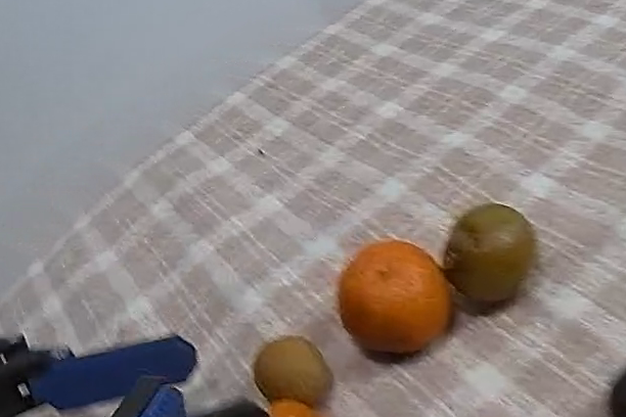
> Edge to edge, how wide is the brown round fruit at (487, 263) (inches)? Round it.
1
